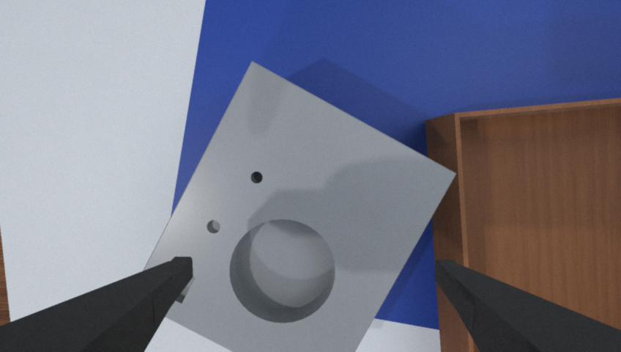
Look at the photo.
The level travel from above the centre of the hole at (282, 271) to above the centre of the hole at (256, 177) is 4.4 centimeters.
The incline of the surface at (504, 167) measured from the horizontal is 0 degrees.
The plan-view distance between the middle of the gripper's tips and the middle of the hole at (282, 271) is 2.0 centimeters.
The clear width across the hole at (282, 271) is 4.8 centimeters.
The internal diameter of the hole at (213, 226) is 0.6 centimeters.
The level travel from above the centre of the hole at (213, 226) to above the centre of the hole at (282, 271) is 3.7 centimeters.
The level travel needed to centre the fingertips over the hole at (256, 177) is 3.7 centimeters.
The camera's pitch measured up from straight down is 4 degrees.
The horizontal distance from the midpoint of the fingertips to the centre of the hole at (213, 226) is 4.5 centimeters.
